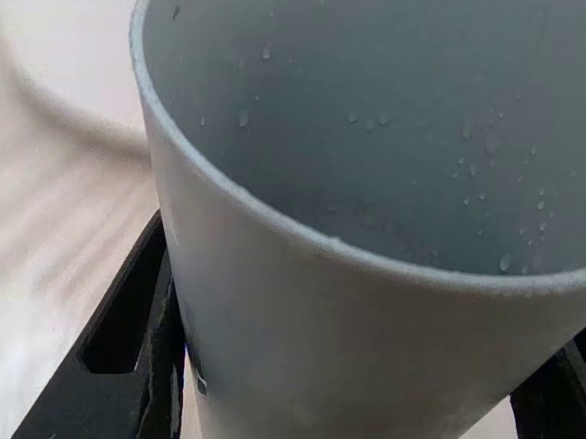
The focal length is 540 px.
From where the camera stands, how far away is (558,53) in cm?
9.8

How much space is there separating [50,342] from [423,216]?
0.487 ft

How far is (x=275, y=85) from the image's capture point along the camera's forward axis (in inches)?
4.42

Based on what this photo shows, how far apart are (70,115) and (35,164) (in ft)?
0.117

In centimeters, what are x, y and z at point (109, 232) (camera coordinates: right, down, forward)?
(-8.2, 0.6, 23.7)

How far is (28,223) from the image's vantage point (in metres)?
0.232

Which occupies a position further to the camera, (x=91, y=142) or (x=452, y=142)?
(x=91, y=142)

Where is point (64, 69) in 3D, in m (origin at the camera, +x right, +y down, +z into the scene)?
(-0.107, -0.070, 0.249)

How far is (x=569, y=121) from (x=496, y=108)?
1.6 centimetres

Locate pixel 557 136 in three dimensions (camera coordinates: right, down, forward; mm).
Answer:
(49, -16, 100)

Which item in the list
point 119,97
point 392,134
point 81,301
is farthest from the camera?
point 119,97

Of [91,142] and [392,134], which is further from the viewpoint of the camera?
[91,142]

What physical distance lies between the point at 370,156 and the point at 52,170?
18.7 cm

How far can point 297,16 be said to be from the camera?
0.107m

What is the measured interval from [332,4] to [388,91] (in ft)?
0.077

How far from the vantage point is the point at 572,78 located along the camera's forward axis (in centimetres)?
9.6

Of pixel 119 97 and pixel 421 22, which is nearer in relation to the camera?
pixel 421 22

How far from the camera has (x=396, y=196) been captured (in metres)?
0.124

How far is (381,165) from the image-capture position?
0.128 metres

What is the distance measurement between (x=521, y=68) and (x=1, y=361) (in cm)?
18.8

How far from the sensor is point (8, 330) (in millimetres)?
196

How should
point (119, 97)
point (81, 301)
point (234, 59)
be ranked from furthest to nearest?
point (119, 97) → point (81, 301) → point (234, 59)

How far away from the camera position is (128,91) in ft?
0.828
